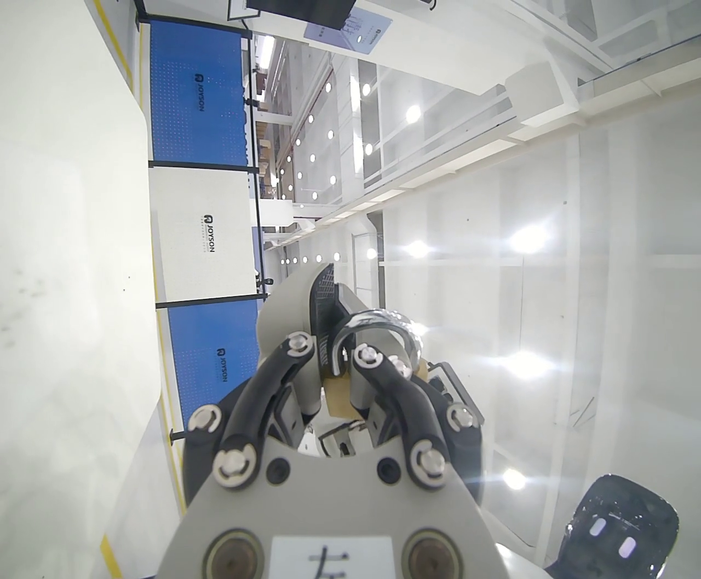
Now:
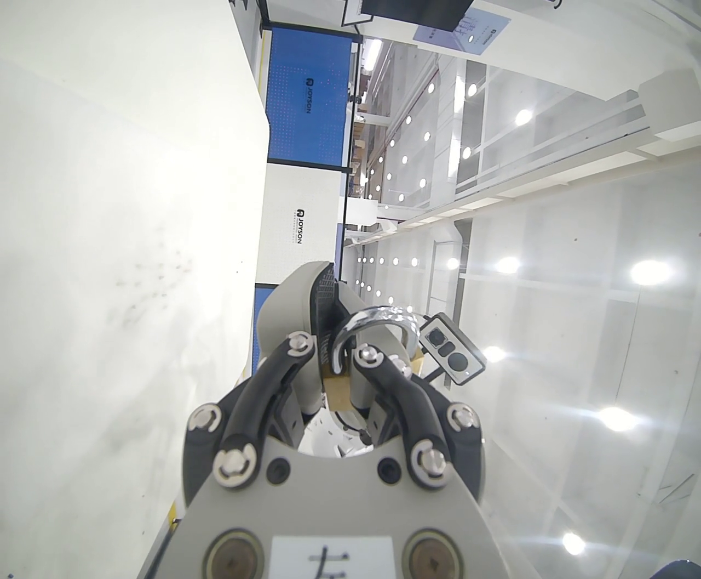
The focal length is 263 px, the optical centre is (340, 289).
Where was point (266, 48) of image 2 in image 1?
[145, 42]
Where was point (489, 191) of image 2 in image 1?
[393, 183]
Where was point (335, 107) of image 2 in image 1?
[232, 104]
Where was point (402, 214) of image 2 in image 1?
[317, 212]
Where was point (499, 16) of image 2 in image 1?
[381, 16]
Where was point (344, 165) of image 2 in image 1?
[250, 165]
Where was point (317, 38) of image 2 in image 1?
[203, 33]
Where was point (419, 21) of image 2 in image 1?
[308, 19]
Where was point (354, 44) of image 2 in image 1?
[243, 39]
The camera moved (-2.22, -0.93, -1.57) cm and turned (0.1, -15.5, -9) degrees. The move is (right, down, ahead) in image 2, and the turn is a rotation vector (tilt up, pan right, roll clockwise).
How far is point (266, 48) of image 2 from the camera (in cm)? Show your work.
In image 1: (145, 42)
Lens distortion: too large to triangulate
Depth: about 256.2 cm
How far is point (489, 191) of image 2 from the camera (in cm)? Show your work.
In image 1: (393, 183)
Lens distortion: small
With the camera's turn undone = (393, 183) rotated by (-0.1, 15.5, 9) degrees = (492, 189)
Parallax in x = 492 - 489 = 3 px, too small to triangulate
Depth: about 471.7 cm
